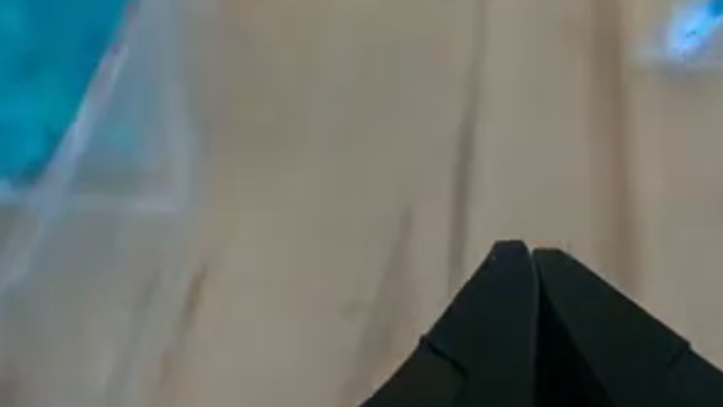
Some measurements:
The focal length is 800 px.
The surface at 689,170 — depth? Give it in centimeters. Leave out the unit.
18.3

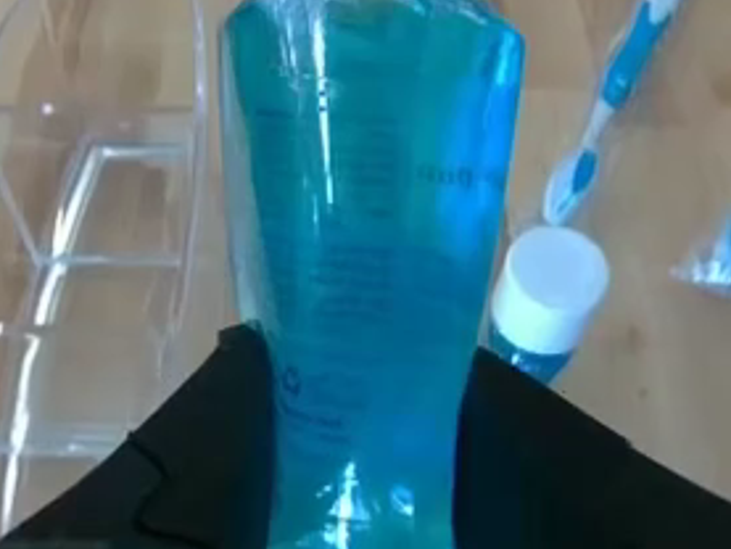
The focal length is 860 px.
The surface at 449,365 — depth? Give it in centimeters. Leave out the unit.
9.7

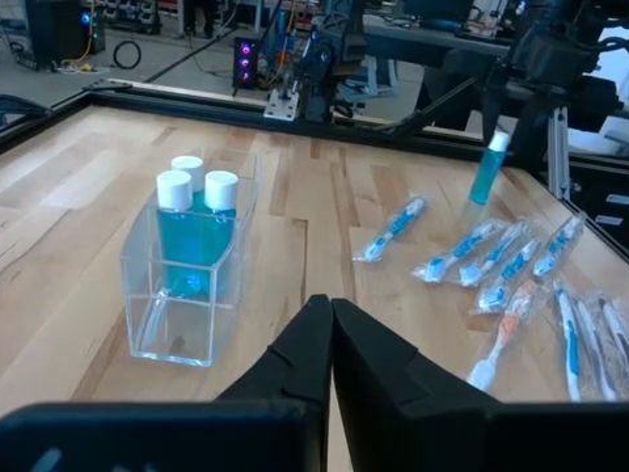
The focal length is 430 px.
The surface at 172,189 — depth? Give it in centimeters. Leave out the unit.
26.0

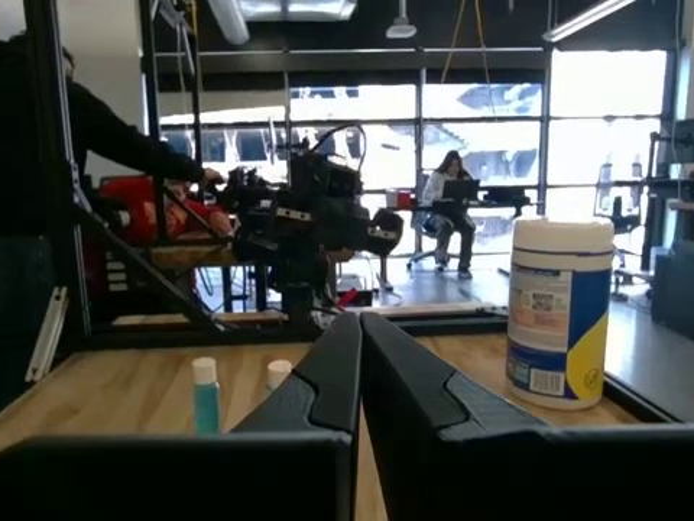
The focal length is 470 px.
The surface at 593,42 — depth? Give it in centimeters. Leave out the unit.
445.0

